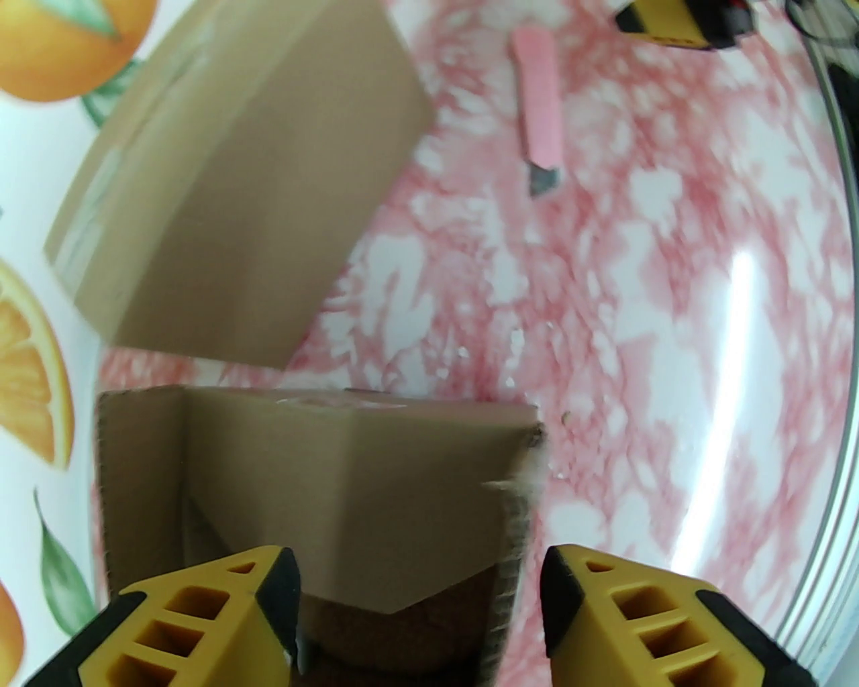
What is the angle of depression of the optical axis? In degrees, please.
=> 75 deg
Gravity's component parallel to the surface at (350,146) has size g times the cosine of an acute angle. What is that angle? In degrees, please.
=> 0 deg
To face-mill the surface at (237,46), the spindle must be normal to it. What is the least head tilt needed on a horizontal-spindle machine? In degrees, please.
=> 86 deg
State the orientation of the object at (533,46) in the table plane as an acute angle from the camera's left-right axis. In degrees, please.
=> 87 deg
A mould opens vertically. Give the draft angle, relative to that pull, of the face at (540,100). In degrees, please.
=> 90 deg
